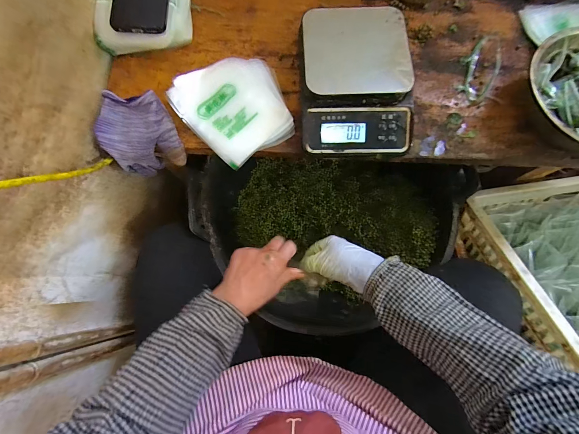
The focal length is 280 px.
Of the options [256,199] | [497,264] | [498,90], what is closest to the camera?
[498,90]

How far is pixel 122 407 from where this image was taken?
256 millimetres

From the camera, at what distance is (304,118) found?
38.6 centimetres

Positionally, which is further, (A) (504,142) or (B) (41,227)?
(A) (504,142)

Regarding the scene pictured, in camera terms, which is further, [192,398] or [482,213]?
[482,213]

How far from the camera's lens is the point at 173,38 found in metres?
0.424

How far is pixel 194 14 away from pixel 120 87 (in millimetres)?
175

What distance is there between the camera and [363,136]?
1.277ft

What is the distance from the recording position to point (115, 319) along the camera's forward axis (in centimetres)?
47.6

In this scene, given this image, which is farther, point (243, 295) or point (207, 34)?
point (207, 34)

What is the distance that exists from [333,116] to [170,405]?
389 millimetres

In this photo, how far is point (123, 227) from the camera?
19.50 inches

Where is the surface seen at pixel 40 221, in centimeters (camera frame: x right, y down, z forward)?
(-29.6, 0.5, 33.0)

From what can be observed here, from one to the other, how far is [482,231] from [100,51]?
70.3 centimetres

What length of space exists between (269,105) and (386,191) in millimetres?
315

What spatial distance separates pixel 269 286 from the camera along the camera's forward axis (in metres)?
0.361

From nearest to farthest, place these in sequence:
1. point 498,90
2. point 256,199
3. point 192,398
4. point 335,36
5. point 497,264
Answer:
point 192,398, point 335,36, point 498,90, point 497,264, point 256,199

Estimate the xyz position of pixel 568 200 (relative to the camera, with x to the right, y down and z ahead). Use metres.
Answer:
(0.536, -0.032, 0.549)

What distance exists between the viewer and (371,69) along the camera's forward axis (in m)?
0.381

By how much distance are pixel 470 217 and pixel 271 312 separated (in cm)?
40.2

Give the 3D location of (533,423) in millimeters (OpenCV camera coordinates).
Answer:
(197, 167, 230)

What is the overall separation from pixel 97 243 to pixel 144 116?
8.16 inches

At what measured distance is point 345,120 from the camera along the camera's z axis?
388mm
